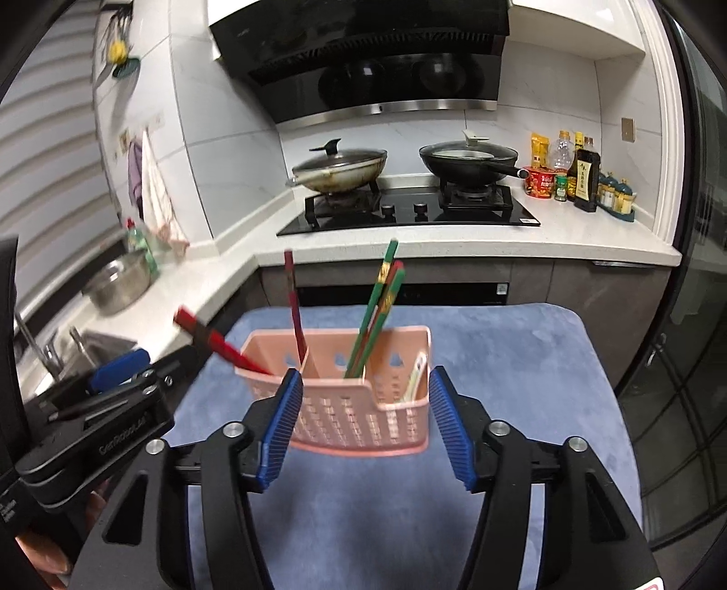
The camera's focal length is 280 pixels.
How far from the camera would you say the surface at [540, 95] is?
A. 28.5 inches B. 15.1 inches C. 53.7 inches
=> A
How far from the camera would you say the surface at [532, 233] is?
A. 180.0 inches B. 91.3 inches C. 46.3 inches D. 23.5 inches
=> D
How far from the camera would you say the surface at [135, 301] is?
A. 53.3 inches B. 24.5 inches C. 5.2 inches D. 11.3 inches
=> B
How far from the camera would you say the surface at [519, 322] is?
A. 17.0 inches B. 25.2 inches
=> A
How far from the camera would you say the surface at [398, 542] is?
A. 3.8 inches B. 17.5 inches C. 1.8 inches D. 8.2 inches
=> D
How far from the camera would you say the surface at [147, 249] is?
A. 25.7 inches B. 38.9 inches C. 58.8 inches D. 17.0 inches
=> A
